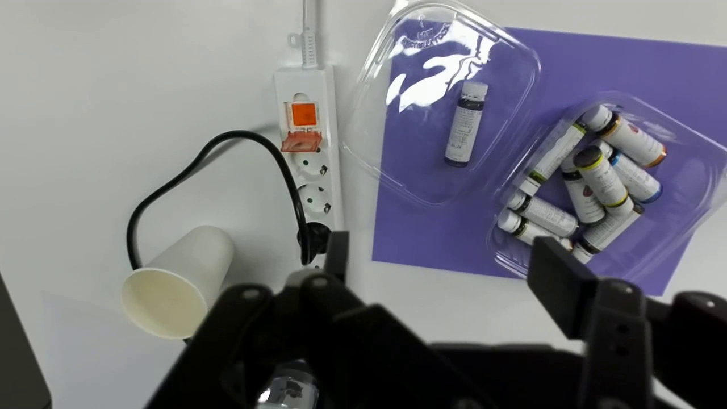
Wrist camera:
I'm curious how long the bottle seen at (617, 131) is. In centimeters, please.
8.5 cm.
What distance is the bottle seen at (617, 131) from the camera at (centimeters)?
37.6 cm.
